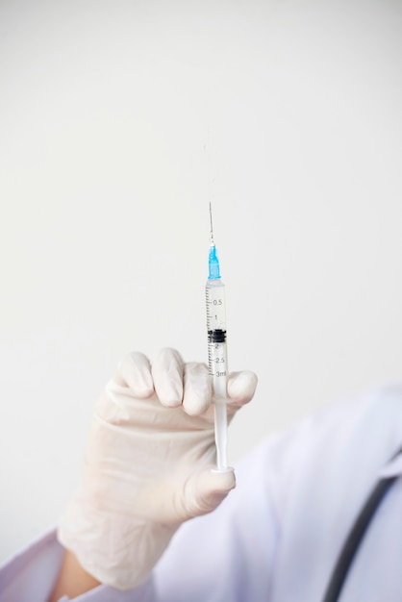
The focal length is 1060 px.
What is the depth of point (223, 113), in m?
0.676
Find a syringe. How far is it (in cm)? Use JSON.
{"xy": [216, 349], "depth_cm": 56.5}
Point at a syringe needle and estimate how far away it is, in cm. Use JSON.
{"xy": [212, 225], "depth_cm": 67.2}
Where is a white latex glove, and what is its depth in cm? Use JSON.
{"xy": [147, 465], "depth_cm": 60.4}
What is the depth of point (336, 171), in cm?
68.6
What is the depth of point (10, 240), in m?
0.656
